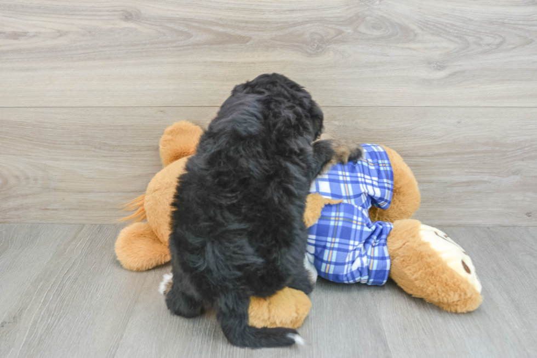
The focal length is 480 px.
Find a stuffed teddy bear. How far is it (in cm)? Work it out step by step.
Location: (335, 237)
Edges: (126, 206), (469, 259)
Apparent size = sqrt((469 - 126)**2 + (259 - 206)**2) = 347 px
Physical size ~ 42.0 cm
Distance from the camera = focal length * physical size / apparent size = 480 * 42.0 / 347 = 58.1 cm
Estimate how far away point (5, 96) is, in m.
0.694
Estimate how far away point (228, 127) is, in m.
0.510
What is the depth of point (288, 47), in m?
0.653
